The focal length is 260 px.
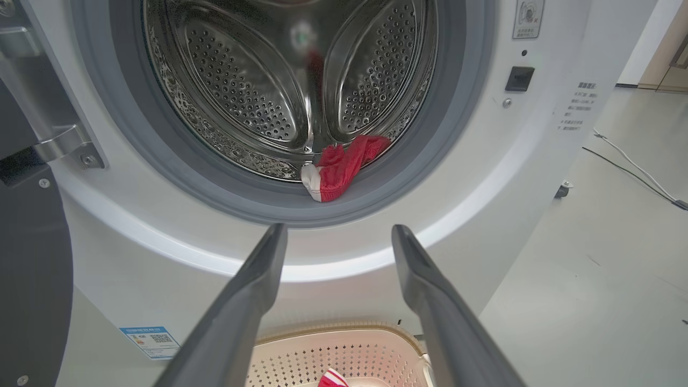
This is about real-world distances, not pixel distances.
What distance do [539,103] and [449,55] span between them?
0.320 ft

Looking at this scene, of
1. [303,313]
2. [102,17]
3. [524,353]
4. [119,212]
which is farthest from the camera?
[524,353]

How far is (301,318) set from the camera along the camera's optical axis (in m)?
0.386

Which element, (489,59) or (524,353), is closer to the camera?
(489,59)

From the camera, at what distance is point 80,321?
40.7cm

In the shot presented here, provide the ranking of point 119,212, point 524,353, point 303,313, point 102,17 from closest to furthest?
point 102,17, point 119,212, point 303,313, point 524,353

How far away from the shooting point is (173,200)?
0.284m

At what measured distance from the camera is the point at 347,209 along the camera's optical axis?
0.322 metres

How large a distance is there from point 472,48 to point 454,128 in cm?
7.3

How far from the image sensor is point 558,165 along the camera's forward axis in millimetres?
280

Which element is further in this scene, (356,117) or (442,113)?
(356,117)

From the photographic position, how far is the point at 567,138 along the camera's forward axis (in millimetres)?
263

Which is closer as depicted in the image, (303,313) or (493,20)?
(493,20)

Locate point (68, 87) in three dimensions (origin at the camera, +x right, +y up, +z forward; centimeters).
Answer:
(-23.0, 9.9, 20.5)

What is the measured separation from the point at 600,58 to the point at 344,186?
0.856 feet

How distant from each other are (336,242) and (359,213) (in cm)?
4.9

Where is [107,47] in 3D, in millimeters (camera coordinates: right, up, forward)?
(-189, 127, 197)

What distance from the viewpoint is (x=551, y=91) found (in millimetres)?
231

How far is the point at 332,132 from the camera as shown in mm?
610

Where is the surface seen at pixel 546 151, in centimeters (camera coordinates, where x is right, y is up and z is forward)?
(21.4, 5.7, 27.1)

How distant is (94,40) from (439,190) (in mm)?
343

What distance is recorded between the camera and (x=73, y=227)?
279 mm

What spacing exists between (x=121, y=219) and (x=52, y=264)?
0.083 metres
